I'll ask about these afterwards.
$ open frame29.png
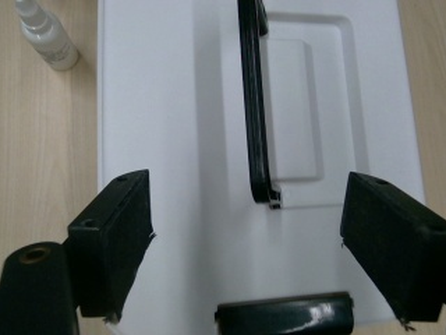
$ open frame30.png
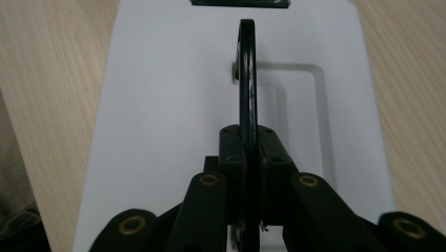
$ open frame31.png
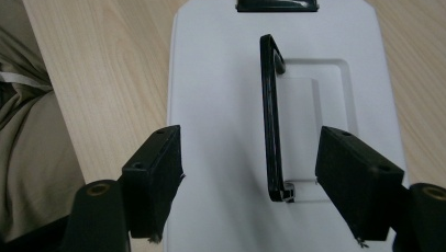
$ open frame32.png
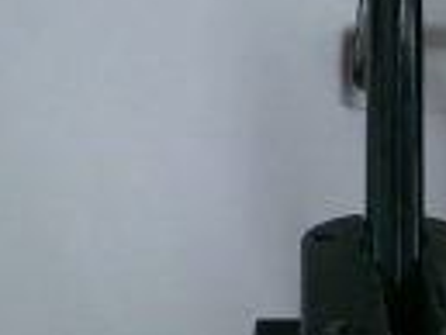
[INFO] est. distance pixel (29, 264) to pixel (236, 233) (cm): 5
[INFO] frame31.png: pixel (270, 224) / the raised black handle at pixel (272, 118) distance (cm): 8
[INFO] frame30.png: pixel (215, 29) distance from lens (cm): 17
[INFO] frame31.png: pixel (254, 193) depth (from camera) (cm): 17
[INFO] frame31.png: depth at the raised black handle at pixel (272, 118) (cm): 14
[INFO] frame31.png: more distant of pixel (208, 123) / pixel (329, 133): pixel (208, 123)
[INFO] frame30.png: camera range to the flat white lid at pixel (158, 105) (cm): 16
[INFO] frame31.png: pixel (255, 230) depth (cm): 17
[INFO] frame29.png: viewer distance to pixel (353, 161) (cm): 17
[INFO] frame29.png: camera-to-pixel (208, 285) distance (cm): 15
